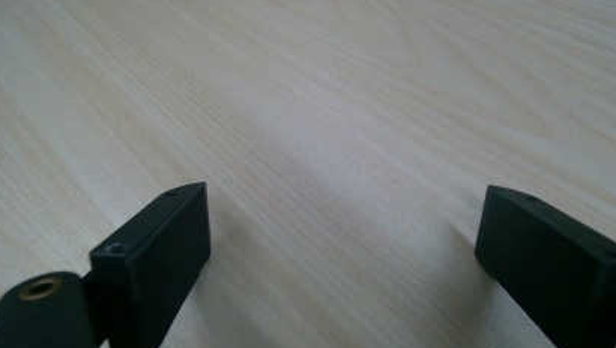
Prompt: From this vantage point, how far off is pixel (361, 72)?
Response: about 13.6 cm

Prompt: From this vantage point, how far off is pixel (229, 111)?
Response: about 12.6 cm

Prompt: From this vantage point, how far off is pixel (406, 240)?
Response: about 10.2 cm

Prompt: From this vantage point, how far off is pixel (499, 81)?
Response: about 13.4 cm

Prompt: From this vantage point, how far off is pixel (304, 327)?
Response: about 9.0 cm

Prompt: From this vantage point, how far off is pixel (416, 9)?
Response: about 15.6 cm

